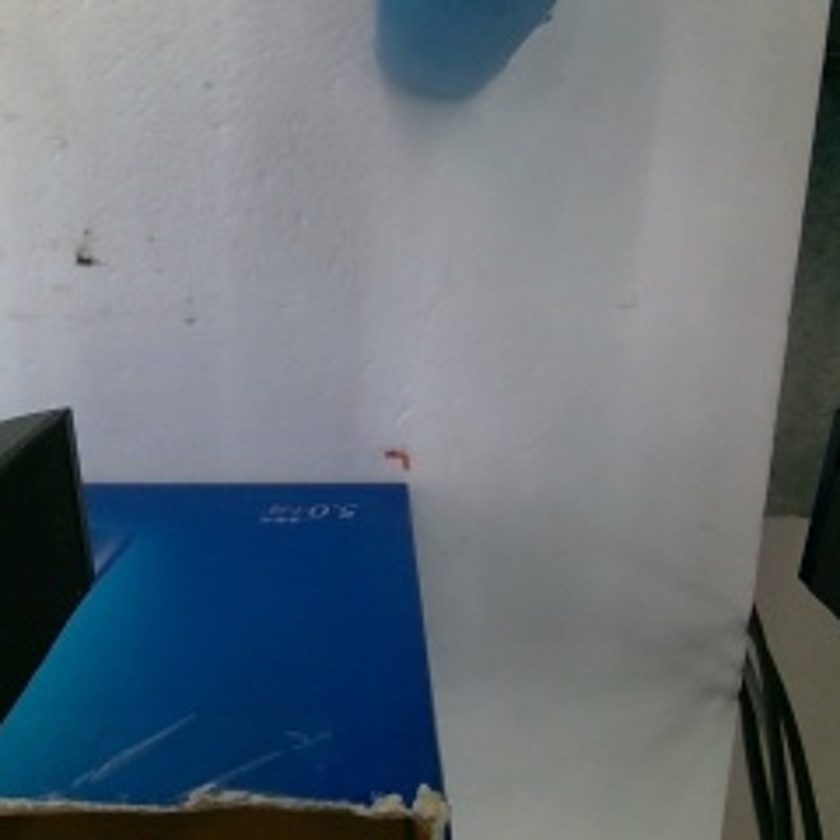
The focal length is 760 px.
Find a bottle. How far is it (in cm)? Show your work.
Location: (460, 43)
Endpoints: (376, 50), (516, 50)
Size in the image = 516 - 376 = 140 px
Actual size ≈ 4.7 cm
Distance from the camera = focal length · actual size / size in the image = 760 · 4.7 / 140 = 25.5 cm
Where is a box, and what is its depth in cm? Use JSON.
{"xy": [232, 645], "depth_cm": 18.8}
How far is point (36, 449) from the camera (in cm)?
8.7
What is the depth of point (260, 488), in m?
0.288
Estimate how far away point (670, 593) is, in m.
0.307
